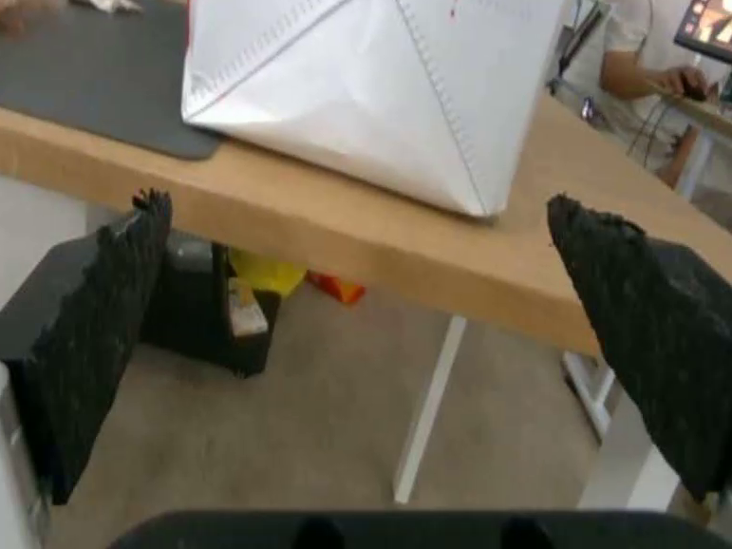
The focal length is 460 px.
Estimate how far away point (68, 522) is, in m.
0.923
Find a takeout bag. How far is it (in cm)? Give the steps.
Pixel: (379, 6)
Opposite edges: (189, 27), (553, 41)
Span in pixels = √((553 − 189)² + (41 − 27)²) = 364 px
True span ≈ 21.6 cm
Distance from the camera = focal length × true span / span in pixels = 460 × 21.6 / 364 = 27.3 cm
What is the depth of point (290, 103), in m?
0.278
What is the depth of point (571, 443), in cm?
139.7
